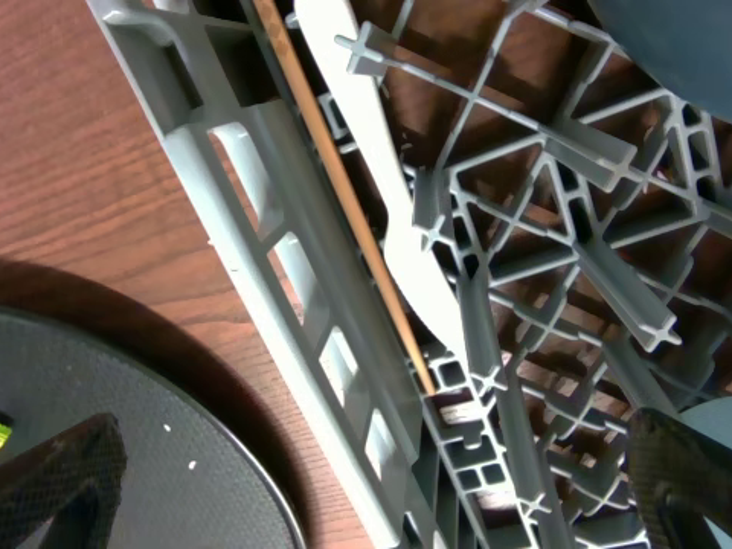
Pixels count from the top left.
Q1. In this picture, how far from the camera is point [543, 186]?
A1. 0.210 m

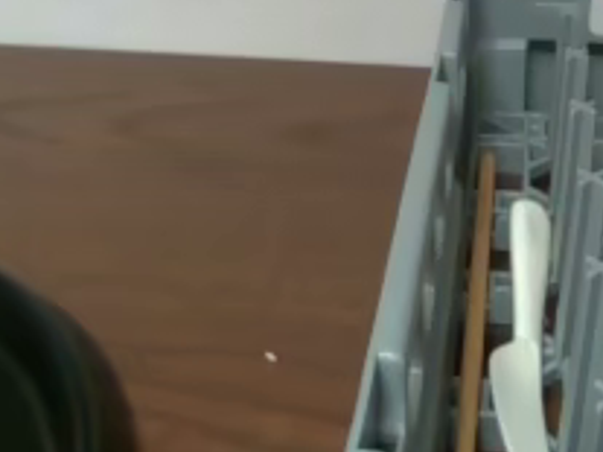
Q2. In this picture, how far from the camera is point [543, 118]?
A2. 0.501 m

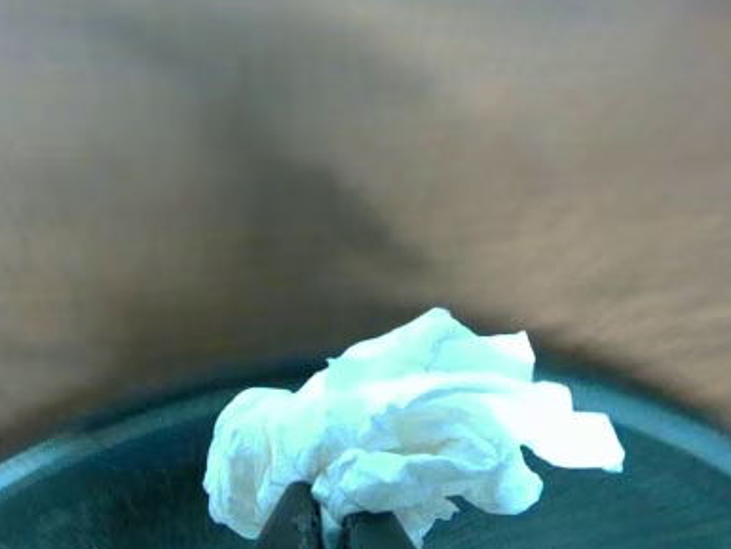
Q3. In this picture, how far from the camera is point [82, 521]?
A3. 0.139 m

